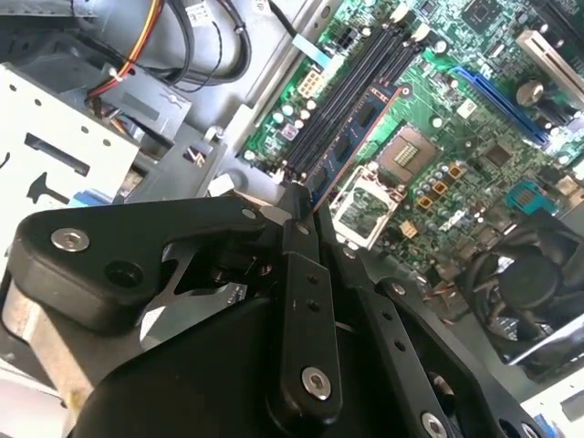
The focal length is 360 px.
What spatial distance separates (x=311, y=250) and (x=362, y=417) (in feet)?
0.17

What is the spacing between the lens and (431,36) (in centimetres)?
25.2

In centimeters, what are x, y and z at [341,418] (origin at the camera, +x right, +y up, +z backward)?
(0.9, -3.6, -6.5)

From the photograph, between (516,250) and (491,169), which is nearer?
(516,250)

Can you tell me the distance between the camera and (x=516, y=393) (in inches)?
9.58

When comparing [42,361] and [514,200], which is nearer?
[42,361]

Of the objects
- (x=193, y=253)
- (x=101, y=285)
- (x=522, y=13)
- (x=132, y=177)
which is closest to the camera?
(x=101, y=285)

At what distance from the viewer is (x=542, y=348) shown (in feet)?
0.76

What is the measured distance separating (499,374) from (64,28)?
0.38 m

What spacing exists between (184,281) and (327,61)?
0.21m

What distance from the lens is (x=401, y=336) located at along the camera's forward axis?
84 mm

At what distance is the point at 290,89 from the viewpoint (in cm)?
28.6

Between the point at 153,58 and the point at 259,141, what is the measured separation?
0.347ft

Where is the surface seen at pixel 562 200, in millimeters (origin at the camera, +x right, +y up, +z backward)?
(231, 15, -303)

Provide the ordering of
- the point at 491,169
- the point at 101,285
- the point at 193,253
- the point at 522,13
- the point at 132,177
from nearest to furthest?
the point at 101,285, the point at 193,253, the point at 132,177, the point at 522,13, the point at 491,169

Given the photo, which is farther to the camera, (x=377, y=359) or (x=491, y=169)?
(x=491, y=169)

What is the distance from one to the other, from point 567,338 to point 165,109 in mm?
307

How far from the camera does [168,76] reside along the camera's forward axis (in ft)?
0.89

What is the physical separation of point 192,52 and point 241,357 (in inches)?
9.83

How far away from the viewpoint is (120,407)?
52mm

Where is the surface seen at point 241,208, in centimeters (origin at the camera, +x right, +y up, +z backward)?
(-1.5, 0.3, -11.2)

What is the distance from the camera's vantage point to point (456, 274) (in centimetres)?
34.3

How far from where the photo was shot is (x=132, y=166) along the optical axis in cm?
21.0
